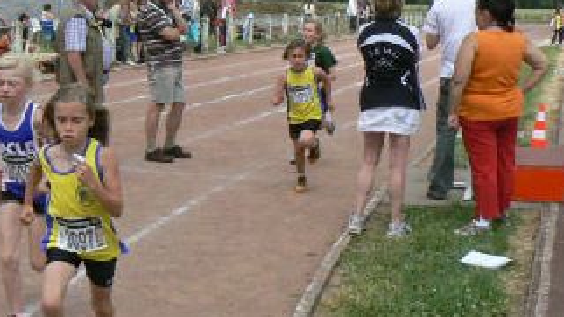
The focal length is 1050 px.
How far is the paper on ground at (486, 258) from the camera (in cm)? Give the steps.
Edge pixels: (463, 256), (508, 265)
Physical span: about 31.3 cm
Span in pixels = sqrt((508 - 463)^2 + (265 - 256)^2) = 46 px
Depth = focal length * physical span / span in pixels = 1050 * 31.3 / 46 = 714.5 cm
